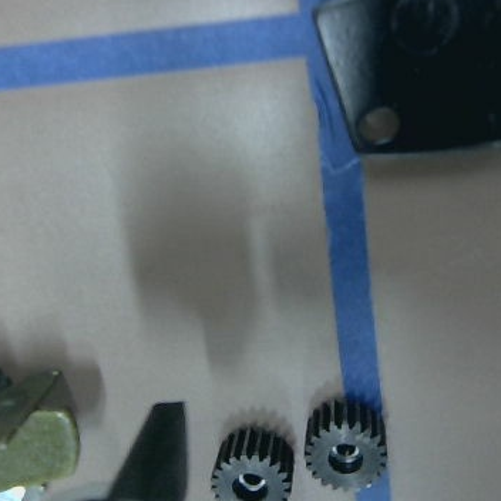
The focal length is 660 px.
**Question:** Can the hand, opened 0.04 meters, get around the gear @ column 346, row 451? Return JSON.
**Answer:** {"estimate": true}

